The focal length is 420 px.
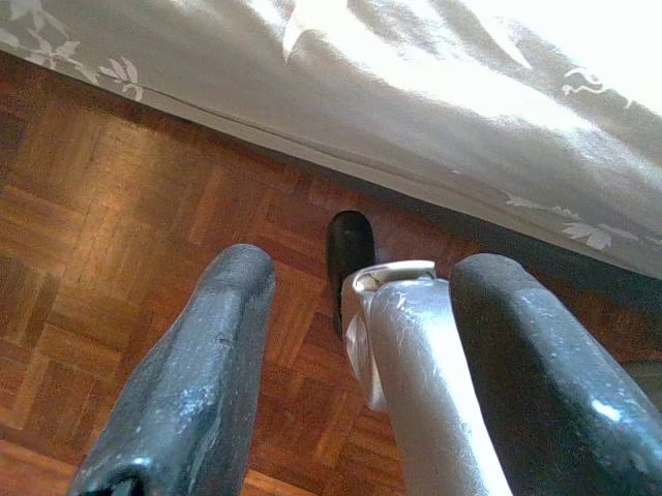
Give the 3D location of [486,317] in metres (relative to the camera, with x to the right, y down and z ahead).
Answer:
(0.031, 0.015, 0.085)

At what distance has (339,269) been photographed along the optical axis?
1.931 feet

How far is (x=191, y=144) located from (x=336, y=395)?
0.466 metres

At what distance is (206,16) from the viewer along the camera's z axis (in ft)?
0.799

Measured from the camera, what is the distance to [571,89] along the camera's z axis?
225mm

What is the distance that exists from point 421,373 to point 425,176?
0.599 feet

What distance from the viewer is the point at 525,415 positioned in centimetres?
6.8

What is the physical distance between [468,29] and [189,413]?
233 mm

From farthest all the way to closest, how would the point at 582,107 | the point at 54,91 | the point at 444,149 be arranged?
the point at 54,91
the point at 444,149
the point at 582,107

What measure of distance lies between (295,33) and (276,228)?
441 mm

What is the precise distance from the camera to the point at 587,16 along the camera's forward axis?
0.212m

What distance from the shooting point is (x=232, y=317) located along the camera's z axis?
0.221 feet

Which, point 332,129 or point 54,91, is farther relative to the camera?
point 54,91

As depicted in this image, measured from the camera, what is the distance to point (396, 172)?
1.087 feet

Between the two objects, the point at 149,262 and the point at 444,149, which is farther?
the point at 149,262

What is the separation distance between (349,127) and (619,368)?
0.252m

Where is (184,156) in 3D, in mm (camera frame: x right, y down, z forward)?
(-233, -140, 649)

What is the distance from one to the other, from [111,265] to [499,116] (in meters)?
0.625

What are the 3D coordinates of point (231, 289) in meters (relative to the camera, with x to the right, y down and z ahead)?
(-0.018, 0.008, 0.074)

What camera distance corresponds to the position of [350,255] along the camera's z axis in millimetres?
588

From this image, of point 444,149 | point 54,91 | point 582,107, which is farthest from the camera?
point 54,91

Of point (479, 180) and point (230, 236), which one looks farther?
point (230, 236)

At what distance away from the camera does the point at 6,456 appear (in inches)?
26.97
